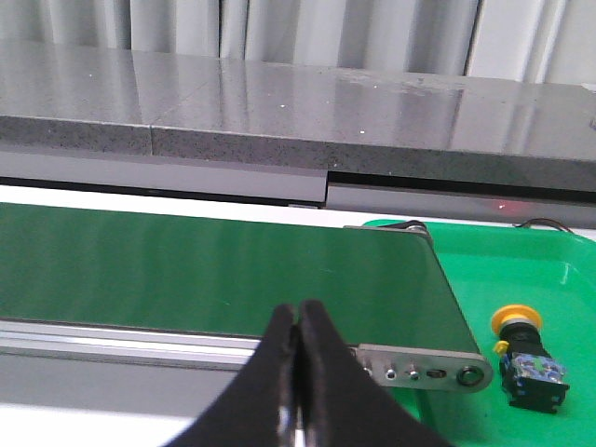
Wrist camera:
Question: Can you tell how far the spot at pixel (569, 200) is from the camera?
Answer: About 57.9 centimeters

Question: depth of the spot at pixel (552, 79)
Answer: About 103.6 centimeters

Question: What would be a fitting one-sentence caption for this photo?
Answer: A dark green panel with metallic edging sits in front of a grey slab, with a small item on a bright green surface to the right.

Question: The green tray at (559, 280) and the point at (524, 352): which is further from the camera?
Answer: The green tray

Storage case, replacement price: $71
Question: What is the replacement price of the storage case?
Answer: The replacement price of the storage case is $71.

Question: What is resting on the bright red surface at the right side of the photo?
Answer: The surface is green, not red; a black item with an orange-yellow top rests there.

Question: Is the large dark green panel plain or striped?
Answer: Plain

